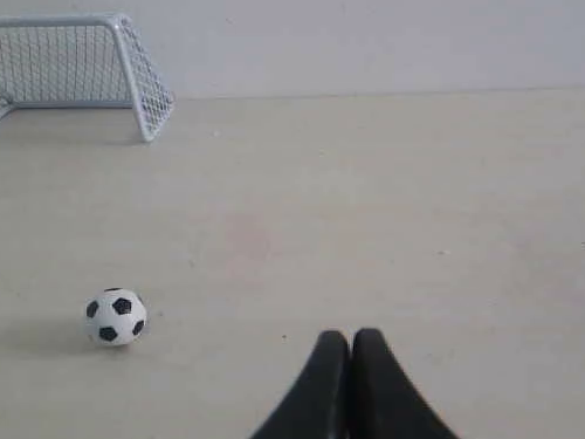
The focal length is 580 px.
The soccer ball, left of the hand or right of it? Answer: left
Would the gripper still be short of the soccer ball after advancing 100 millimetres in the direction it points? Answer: yes
